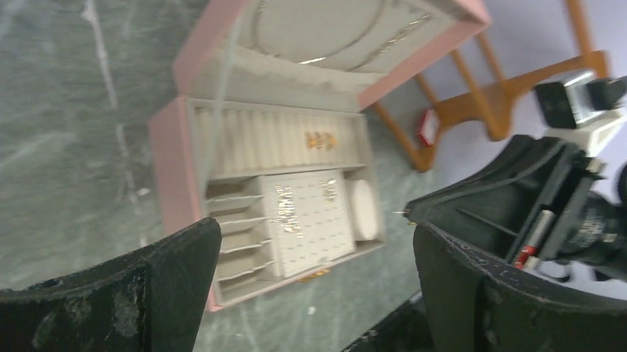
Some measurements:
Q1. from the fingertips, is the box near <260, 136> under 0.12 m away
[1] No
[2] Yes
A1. 1

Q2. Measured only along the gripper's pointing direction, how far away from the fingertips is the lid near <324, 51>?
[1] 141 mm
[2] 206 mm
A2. 2

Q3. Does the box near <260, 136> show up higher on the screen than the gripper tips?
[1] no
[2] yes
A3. 2

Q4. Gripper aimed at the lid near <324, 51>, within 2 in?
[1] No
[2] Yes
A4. 2

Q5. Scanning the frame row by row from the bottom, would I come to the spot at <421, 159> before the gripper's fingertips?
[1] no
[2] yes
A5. 1

